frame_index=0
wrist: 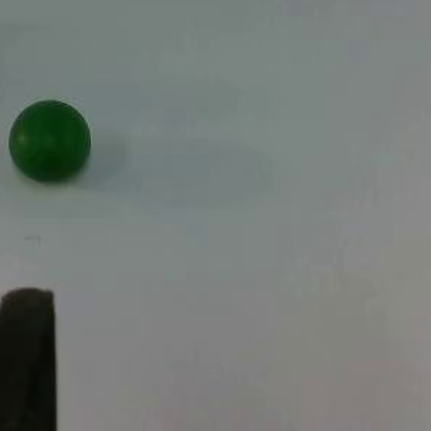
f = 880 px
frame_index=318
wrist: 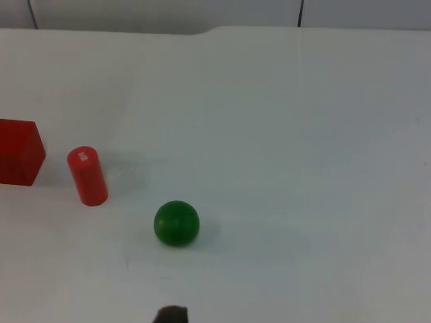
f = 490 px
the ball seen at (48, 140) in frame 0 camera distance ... 44.9 centimeters
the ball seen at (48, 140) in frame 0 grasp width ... 4.2 centimeters
